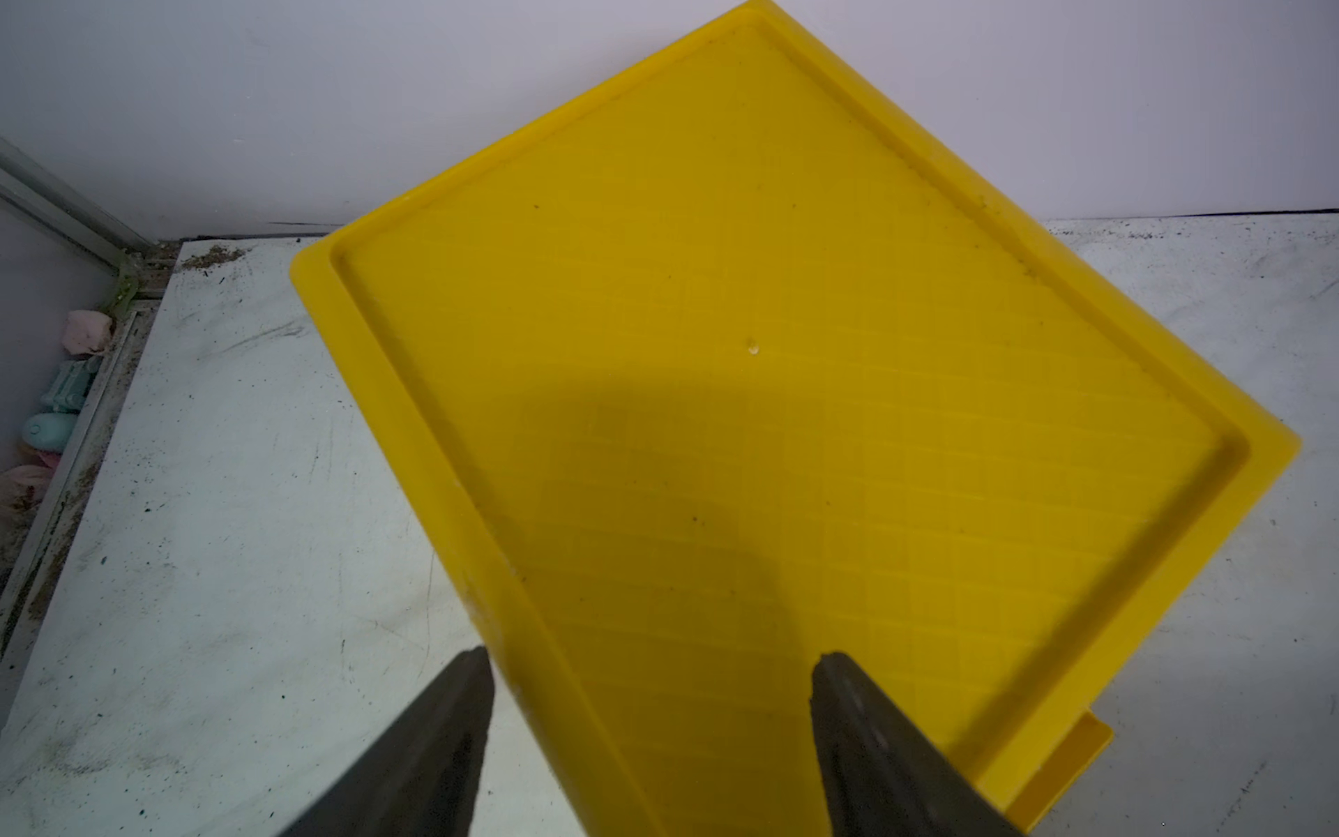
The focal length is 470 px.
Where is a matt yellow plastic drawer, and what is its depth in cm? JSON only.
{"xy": [769, 413], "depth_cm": 12.1}
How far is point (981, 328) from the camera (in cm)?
12.8
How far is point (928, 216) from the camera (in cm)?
14.0
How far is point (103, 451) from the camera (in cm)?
35.8
